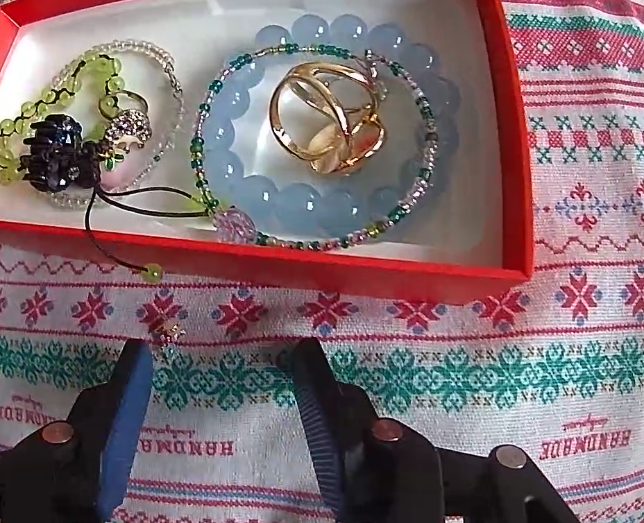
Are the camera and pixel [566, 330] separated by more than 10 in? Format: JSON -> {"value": false}
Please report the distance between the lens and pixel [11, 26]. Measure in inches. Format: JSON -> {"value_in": 5.3}
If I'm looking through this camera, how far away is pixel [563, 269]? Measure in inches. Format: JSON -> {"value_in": 5.7}
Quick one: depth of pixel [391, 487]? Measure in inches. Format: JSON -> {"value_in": 2.7}
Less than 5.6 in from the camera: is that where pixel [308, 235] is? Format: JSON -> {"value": true}
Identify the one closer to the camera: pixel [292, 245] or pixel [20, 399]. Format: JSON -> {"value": "pixel [292, 245]"}
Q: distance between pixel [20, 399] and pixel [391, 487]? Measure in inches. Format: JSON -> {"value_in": 7.1}
